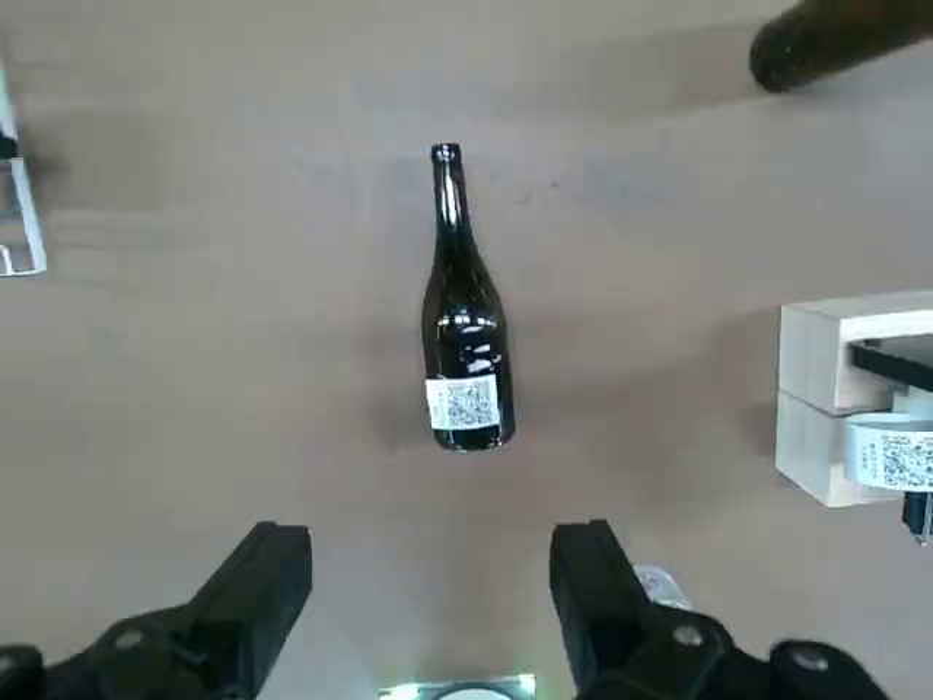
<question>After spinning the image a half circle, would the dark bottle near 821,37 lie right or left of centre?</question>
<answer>left</answer>
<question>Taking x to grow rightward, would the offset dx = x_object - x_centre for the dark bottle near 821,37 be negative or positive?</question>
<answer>positive</answer>
